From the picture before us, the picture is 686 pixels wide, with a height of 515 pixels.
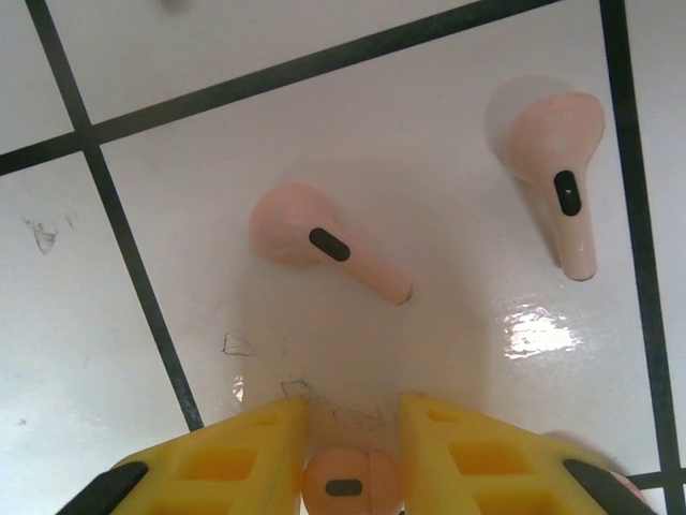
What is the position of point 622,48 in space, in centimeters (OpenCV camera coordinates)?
(4.8, -3.7, 7.2)

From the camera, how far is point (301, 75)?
0.078 metres

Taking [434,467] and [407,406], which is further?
[407,406]

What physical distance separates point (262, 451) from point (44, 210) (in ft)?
0.224

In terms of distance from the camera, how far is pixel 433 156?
0.259 ft

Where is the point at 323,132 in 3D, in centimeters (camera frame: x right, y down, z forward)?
(-0.4, -2.4, 8.0)

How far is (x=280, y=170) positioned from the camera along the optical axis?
8.2 cm

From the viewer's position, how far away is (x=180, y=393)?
0.096m

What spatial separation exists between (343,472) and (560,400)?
48mm

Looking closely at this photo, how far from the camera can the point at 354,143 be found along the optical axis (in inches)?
3.15

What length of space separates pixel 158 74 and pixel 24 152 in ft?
0.111

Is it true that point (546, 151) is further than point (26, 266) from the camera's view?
No

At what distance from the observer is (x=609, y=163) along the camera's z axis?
77 millimetres

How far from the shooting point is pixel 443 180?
0.080 m

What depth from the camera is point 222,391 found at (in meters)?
0.095
